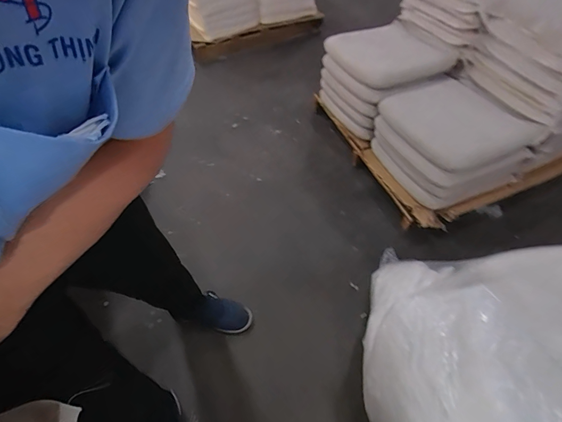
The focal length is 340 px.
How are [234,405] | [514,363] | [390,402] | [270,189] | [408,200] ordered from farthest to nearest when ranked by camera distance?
[270,189], [408,200], [234,405], [390,402], [514,363]

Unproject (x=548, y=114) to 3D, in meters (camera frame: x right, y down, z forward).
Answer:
(0.960, -0.347, 1.217)

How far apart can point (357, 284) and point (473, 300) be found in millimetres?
540

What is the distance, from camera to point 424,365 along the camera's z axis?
685 millimetres

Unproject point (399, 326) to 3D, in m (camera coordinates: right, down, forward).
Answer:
(0.258, 0.251, 0.739)

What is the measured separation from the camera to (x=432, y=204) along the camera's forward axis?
1266mm

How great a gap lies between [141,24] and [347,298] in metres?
1.142

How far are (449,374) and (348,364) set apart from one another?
0.438 meters

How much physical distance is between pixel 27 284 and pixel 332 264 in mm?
1133

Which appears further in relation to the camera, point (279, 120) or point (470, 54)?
point (279, 120)

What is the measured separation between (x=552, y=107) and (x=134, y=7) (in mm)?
1429

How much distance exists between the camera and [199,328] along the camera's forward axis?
3.744 feet

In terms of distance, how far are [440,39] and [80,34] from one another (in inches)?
66.91

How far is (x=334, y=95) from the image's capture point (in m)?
1.615

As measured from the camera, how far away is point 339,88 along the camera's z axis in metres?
1.561

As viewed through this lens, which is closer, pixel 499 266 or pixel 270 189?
pixel 499 266

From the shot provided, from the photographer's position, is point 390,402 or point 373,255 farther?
point 373,255

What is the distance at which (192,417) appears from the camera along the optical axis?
1003 millimetres

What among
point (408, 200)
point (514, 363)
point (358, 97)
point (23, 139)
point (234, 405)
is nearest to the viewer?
point (23, 139)

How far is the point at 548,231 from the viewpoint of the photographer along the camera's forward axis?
139.9 centimetres

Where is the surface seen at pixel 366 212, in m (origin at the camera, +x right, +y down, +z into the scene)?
(0.384, 0.006, 1.524)

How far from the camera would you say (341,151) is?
1.739 metres

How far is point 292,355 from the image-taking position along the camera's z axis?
3.666 ft
